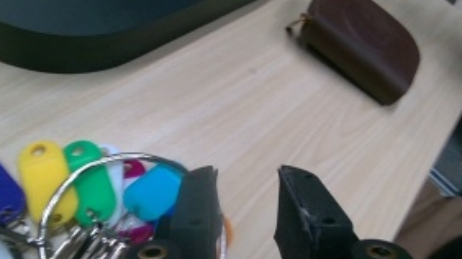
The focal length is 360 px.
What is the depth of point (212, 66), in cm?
25.3
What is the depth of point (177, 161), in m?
0.208
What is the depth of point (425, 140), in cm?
29.7
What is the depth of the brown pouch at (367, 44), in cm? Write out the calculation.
Actual size ≈ 10.2 cm
Endpoints: (313, 0), (412, 81)
Size in the image = √((412 − 313)² + (81 − 0)²) = 128 px
Distance = focal length × actual size / size in the image = 360 × 10.2 / 128 = 28.7 cm
